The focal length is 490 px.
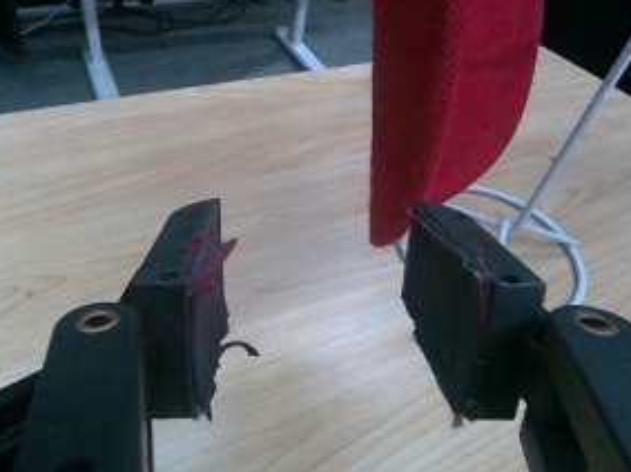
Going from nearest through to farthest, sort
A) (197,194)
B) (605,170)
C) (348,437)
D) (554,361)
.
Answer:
(554,361) → (348,437) → (197,194) → (605,170)

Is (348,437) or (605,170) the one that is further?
(605,170)

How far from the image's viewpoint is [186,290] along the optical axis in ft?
0.238

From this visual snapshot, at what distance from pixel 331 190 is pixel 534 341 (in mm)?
312

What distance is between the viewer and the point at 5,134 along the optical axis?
36.5 cm

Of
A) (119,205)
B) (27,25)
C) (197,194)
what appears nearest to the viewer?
(119,205)

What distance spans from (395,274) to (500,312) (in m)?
0.257

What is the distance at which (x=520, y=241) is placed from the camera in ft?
1.242

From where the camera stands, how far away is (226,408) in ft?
0.815

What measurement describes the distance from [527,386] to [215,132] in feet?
1.224

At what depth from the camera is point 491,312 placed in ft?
0.259

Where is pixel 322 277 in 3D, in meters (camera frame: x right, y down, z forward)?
(0.004, 0.027, 0.322)

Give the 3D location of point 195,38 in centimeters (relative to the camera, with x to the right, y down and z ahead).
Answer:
(-46.8, -76.6, 182.4)

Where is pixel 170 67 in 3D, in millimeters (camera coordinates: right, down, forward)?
(-510, -592, 1649)

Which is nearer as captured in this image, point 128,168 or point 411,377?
point 411,377

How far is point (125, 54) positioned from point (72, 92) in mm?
304

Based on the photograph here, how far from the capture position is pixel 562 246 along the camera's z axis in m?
0.382

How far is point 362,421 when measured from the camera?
258 millimetres

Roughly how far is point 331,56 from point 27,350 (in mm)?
1815

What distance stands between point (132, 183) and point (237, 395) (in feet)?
0.605

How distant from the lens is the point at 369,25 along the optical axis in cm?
216.7

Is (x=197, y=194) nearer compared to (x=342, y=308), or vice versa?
(x=342, y=308)

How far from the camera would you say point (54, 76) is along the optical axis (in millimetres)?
1501
